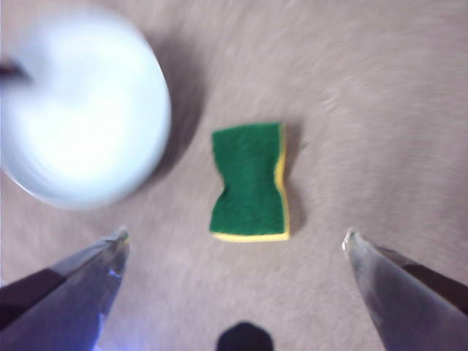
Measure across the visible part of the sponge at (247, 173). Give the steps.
Actual span ~ 10.3 cm
Edge pixels: (245, 124), (250, 241)
Span in the image = sqrt((250 - 245)**2 + (241 - 124)**2) = 117 px
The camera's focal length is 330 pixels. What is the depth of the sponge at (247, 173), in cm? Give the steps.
Depth = focal length * actual span / span in the image = 330 * 10.3 / 117 = 29.1 cm
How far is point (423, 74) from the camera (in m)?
0.29
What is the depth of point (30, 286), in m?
0.09
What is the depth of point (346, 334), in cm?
25.7
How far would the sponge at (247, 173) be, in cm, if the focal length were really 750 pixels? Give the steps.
Depth = focal length * actual span / span in the image = 750 * 10.3 / 117 = 66.0 cm
